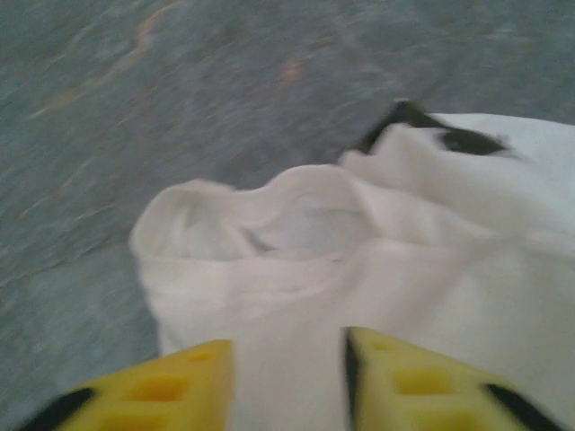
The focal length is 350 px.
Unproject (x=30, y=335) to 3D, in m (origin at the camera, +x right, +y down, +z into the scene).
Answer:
(-0.149, 0.070, 0.206)

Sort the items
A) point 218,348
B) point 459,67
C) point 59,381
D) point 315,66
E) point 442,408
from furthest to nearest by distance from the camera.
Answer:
point 459,67 > point 315,66 > point 59,381 > point 218,348 > point 442,408

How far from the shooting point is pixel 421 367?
6.8 cm

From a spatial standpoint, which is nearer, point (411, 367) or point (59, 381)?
point (411, 367)

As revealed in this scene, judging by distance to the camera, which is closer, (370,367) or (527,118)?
(370,367)

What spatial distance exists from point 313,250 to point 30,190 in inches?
7.25

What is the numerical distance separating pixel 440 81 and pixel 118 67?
0.254 metres

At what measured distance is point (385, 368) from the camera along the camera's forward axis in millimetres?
67

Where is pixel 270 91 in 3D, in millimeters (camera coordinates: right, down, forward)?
(-9, -95, 267)

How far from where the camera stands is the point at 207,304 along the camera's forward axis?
0.655 ft

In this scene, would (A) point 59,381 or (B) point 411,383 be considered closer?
(B) point 411,383

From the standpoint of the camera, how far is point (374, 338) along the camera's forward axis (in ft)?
0.267

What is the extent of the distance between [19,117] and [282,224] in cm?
19.0

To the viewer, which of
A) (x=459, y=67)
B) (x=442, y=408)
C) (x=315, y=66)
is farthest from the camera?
(x=459, y=67)

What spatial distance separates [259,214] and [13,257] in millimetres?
152

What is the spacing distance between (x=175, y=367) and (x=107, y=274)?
0.556ft

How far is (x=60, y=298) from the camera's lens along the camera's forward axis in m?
0.213

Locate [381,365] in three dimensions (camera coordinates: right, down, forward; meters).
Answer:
(0.019, 0.029, 0.069)

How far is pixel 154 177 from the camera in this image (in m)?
0.238

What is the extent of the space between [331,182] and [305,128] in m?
0.070

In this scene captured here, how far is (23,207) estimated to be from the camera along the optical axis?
0.221 metres

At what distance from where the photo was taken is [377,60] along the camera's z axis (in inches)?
11.37

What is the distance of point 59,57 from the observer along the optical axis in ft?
0.811
